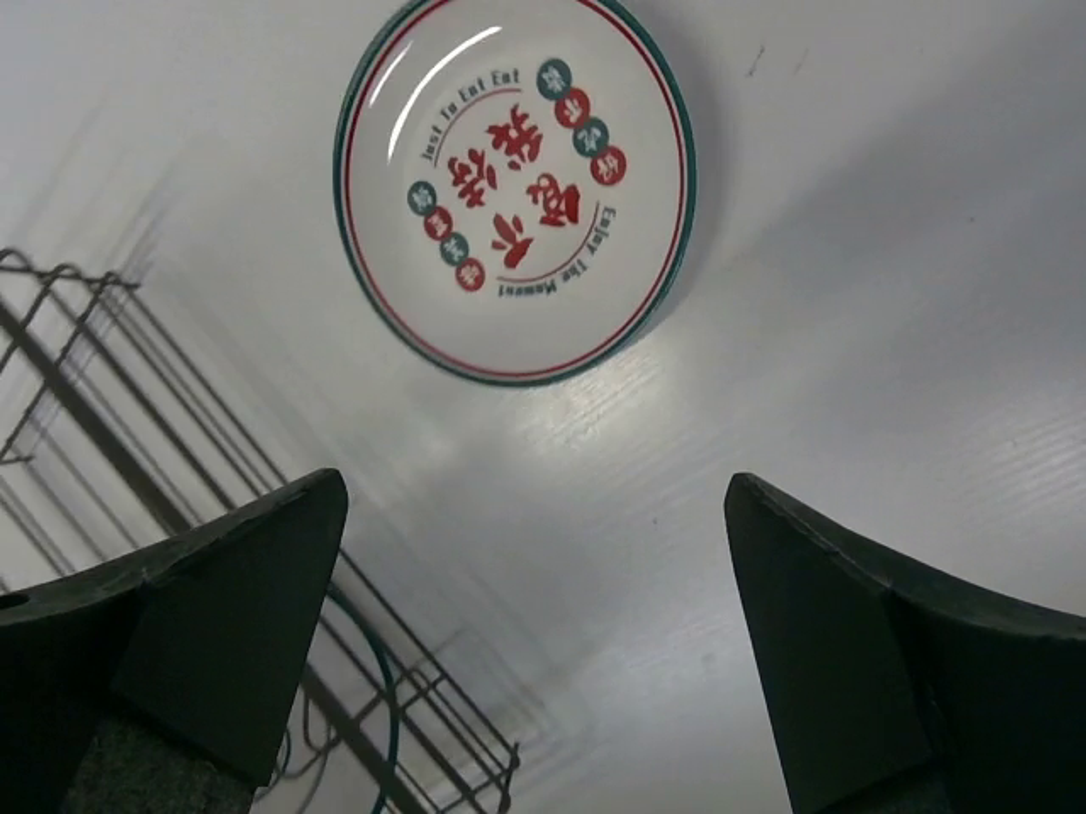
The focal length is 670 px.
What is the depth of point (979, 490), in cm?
27.4
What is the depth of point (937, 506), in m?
0.28
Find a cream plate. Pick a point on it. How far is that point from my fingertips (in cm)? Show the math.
Where the fingertips would meet: pixel (531, 487), depth ≈ 14.9 cm
Cream plate: pixel (515, 143), depth ≈ 30.7 cm
Ahead = object depth - fingertip depth = 30.7 - 14.9 = 15.8 cm
Right of the fingertips ≈ -1.4 cm
Down from the fingertips ≈ -13.9 cm
Distance = sqrt(ahead^2 + right^2 + down^2) = sqrt(15.8^2 + (-1.4)^2 + (-13.9)^2) = 21.1 cm
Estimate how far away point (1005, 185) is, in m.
0.25
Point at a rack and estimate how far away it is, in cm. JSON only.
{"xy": [126, 450], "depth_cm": 42.9}
